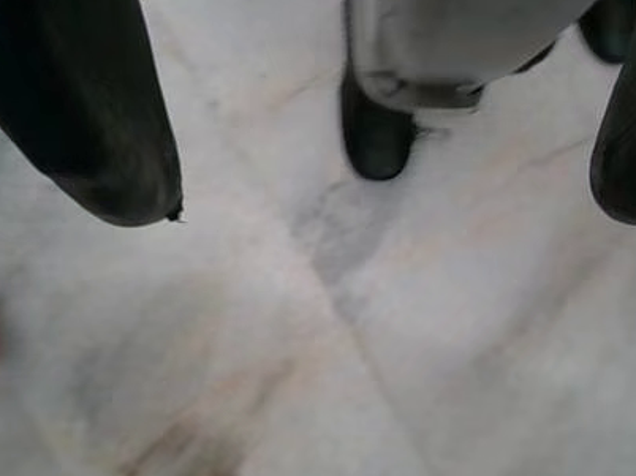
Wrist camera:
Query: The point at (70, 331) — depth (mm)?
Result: 621
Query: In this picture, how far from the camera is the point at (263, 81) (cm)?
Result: 60.1
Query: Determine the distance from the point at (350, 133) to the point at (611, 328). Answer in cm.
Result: 32.3
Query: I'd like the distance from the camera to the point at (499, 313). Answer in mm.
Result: 609
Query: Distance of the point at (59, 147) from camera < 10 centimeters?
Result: yep
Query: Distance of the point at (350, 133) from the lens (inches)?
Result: 23.4
